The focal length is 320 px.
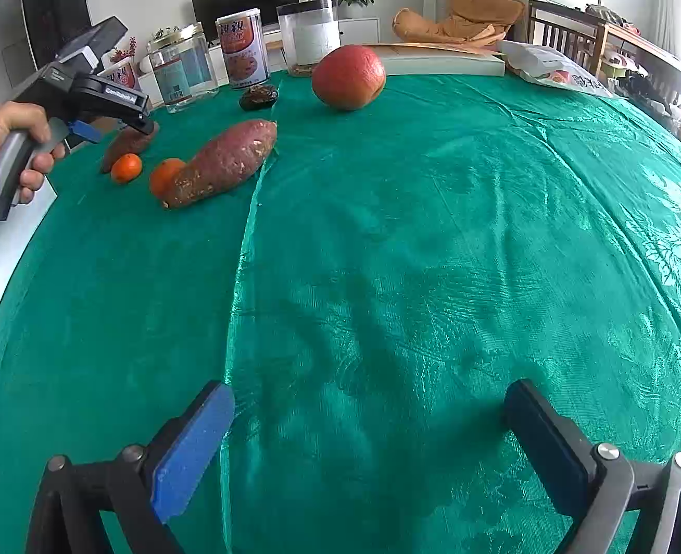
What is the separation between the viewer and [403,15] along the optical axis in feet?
4.818

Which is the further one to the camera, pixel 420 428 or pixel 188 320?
pixel 188 320

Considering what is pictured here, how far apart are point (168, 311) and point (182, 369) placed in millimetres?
38

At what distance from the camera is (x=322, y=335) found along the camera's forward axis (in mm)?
135

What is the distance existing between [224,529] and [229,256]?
0.137 m

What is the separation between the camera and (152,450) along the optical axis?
66mm

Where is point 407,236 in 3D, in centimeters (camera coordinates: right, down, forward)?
(3.5, -2.2, 16.6)

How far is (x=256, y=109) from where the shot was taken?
32.5cm

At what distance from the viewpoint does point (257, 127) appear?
8.10 inches

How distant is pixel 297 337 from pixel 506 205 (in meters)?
0.144

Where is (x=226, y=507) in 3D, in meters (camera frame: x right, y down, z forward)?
(-0.045, 0.085, 0.091)

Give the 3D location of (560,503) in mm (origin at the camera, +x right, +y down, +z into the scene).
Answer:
(57, 60, 53)

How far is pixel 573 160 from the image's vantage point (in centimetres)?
20.7

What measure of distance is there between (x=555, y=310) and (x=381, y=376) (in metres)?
0.088

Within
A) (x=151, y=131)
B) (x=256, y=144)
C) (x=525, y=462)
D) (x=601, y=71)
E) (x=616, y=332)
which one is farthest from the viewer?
(x=601, y=71)

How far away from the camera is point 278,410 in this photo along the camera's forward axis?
11.6 cm

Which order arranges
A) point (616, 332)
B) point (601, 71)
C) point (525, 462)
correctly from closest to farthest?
1. point (525, 462)
2. point (616, 332)
3. point (601, 71)

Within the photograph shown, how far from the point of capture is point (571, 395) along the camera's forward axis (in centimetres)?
10.0

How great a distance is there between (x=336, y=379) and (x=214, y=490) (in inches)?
2.67

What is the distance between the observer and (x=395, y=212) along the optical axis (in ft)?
0.588

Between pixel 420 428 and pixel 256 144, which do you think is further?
pixel 256 144

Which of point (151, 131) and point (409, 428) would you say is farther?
point (151, 131)

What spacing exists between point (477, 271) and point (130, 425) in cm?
18.3
